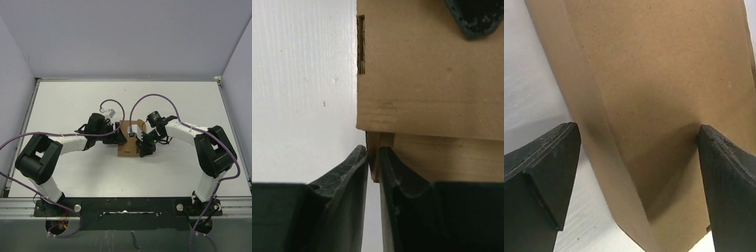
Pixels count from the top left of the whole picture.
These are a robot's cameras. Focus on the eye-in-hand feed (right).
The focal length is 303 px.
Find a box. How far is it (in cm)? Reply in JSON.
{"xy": [644, 24], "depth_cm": 12.8}
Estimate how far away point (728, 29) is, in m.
0.16
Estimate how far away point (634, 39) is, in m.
0.13
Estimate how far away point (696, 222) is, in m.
0.16
